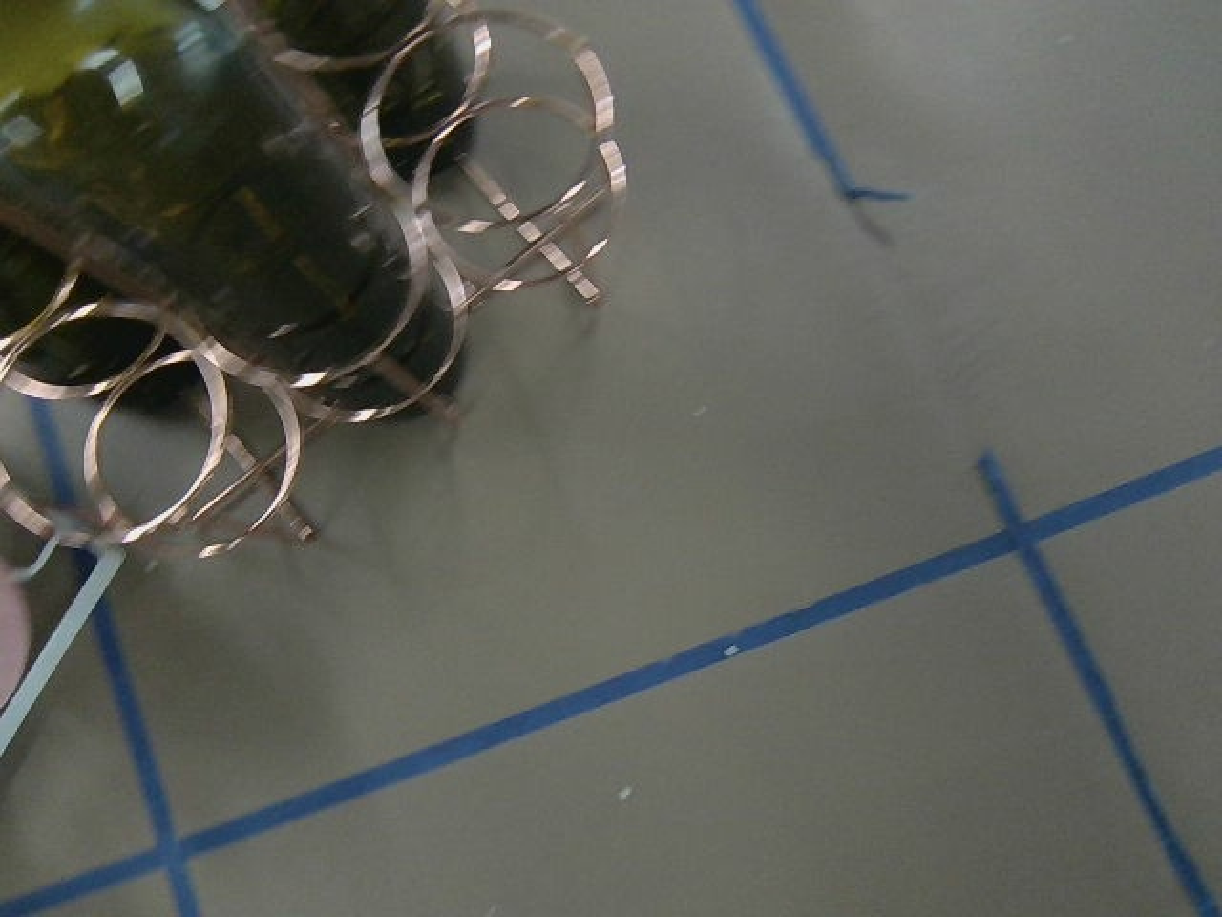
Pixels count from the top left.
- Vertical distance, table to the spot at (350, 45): 0.074m
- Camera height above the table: 0.393m
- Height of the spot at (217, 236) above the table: 0.173m
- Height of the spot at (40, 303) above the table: 0.094m
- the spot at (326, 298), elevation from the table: 0.124m
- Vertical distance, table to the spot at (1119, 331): 0.000m
